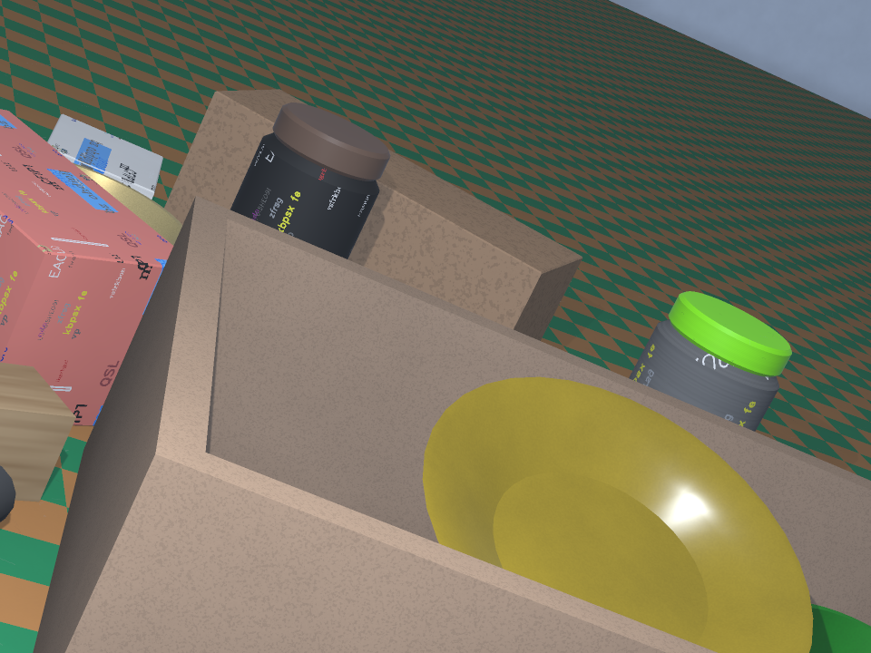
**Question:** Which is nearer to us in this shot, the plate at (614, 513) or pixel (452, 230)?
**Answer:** The plate at (614, 513)

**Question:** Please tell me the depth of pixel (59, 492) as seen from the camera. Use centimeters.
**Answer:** 72.3 cm

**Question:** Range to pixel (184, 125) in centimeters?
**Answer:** 134.7 cm

